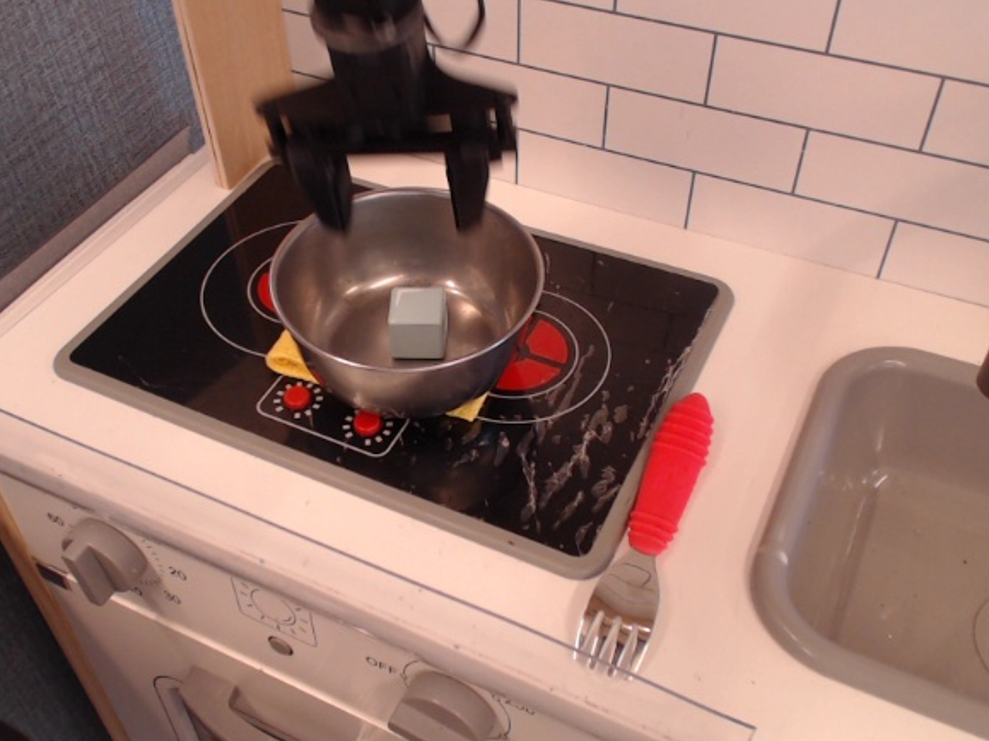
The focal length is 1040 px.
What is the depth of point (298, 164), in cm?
41.6
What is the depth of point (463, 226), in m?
0.446
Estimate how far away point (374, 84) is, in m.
0.382
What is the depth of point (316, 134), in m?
0.417
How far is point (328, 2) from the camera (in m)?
0.356
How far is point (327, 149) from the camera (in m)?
0.417
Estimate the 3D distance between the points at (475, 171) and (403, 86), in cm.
4.9
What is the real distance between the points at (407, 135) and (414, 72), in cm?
3.5
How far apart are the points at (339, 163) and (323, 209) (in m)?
0.021
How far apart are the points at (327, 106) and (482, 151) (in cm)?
6.3
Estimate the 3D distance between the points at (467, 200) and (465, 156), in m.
0.026
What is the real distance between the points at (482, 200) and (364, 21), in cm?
9.8
